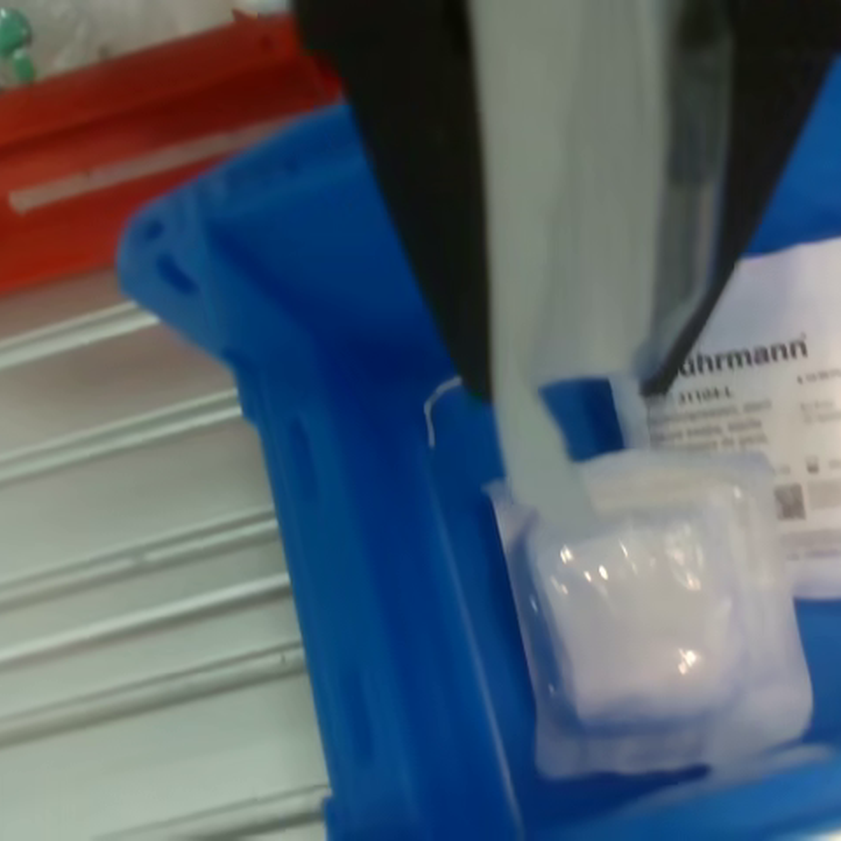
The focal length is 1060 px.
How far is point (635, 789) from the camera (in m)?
0.270
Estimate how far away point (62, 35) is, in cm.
32.2
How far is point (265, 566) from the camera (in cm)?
31.5
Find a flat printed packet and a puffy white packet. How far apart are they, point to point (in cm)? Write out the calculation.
Flat printed packet: pixel (819, 423), depth ≈ 26.0 cm
Puffy white packet: pixel (652, 633), depth ≈ 24.3 cm
Gap across the image ≈ 6.4 cm
Depth gap = 26.0 − 24.3 = 1.7 cm
Straight-line distance = √(gap across the image² + depth gap²) = √(6.4² + 1.7²) = 6.6 cm
